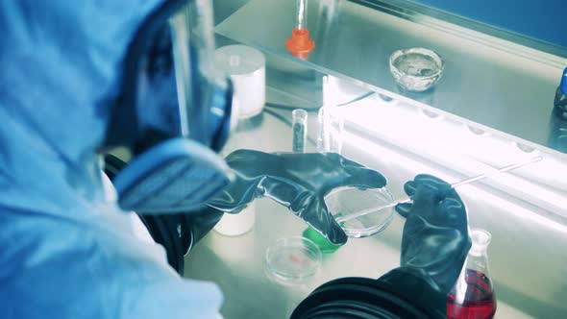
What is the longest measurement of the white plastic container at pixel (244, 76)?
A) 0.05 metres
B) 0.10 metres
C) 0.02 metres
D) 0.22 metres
B

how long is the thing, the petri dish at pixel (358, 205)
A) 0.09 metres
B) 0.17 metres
A

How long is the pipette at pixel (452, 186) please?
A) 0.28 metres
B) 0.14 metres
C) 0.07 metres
A

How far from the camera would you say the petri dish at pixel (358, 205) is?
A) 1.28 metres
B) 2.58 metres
A

